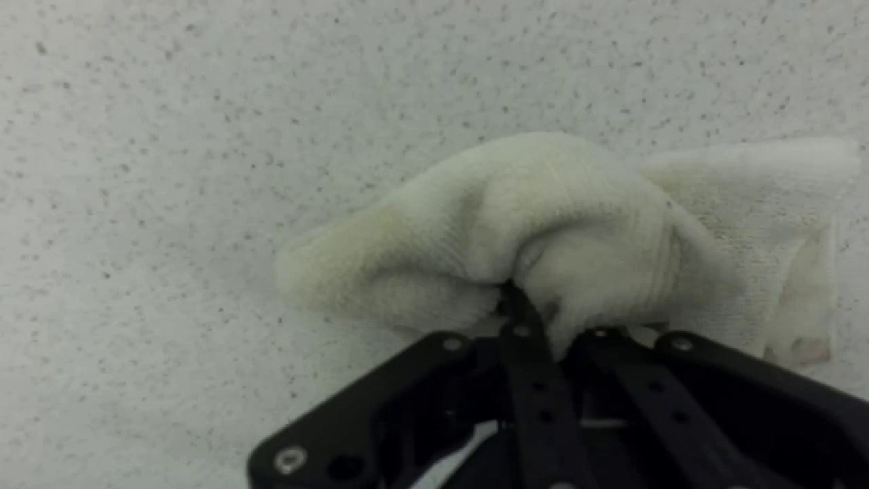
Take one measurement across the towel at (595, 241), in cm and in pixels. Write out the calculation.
True span ~ 17.7 cm
Endpoints: (314, 229), (835, 253)
Span in pixels = sqrt((835 - 314)**2 + (253 - 229)**2) = 522 px
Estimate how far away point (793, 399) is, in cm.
9.9
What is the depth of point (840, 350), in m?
0.199
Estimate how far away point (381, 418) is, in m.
0.096
